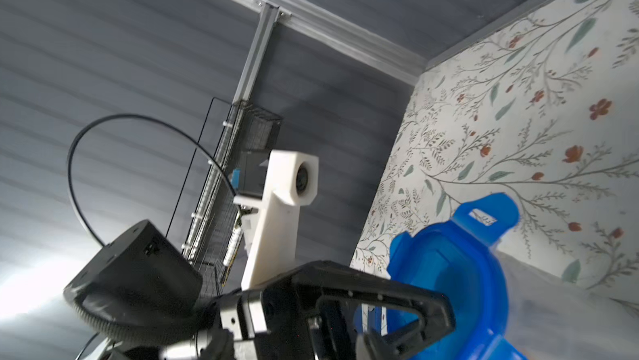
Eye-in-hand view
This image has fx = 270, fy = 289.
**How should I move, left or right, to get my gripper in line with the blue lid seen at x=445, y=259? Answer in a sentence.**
Relative to my fingers, the blue lid seen at x=445, y=259 is on my right.

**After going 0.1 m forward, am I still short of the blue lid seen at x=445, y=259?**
no

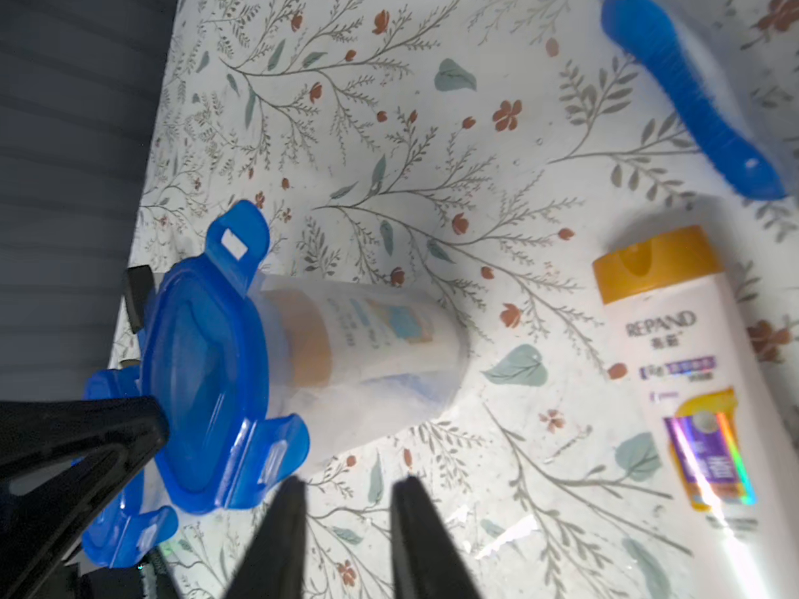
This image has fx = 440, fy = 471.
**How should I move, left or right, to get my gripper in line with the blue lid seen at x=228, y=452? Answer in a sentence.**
Relative to my fingers, the blue lid seen at x=228, y=452 is on my left.

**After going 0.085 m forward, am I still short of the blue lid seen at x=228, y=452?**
no

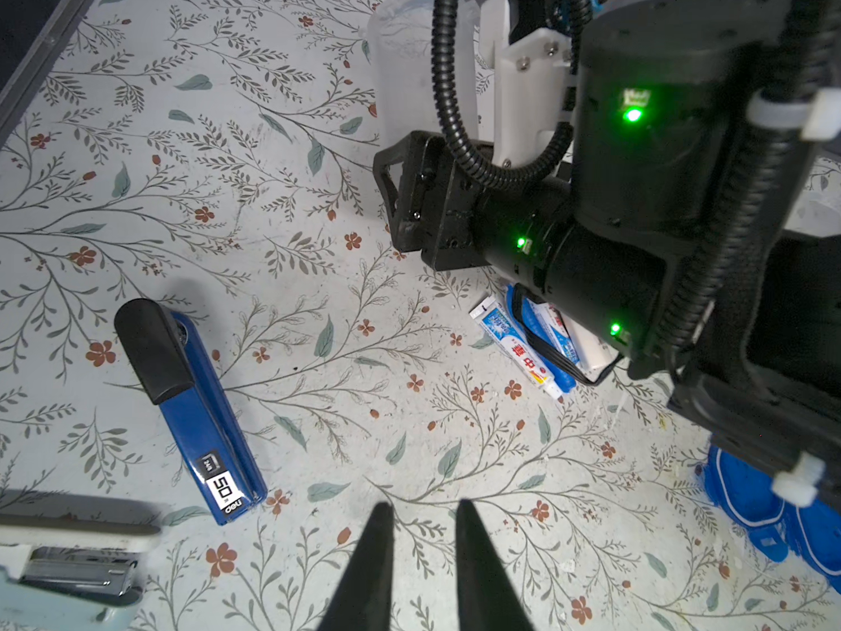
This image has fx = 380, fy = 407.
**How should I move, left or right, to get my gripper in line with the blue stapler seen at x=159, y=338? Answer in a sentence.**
Relative to my fingers, the blue stapler seen at x=159, y=338 is on my left.

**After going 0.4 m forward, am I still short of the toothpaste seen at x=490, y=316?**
no

